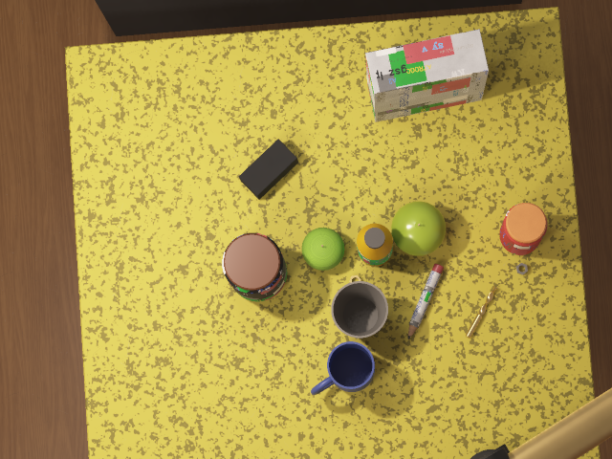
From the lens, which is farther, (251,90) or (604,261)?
(604,261)

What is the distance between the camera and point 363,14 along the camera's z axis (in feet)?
12.677

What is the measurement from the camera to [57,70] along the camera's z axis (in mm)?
3887

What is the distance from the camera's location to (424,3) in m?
3.809

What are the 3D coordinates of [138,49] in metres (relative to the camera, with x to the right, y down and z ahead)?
(-0.261, -0.280, 3.107)

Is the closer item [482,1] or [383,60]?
[383,60]

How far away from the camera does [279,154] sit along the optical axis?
3.031 meters

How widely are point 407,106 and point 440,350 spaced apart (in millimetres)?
372

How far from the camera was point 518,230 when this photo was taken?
114.27 inches

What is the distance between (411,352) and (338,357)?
110 mm

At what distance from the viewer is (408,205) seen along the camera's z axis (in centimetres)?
300.0

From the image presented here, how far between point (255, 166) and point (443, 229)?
29.9cm

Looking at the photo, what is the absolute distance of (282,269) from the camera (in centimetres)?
292.3

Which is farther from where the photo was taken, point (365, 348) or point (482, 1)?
point (482, 1)

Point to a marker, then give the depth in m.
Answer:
(425,298), 3.022 m

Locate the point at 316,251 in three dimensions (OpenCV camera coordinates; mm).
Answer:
(16, 34, 2995)

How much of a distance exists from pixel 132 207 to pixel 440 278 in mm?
485

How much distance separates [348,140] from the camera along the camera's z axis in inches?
121.06
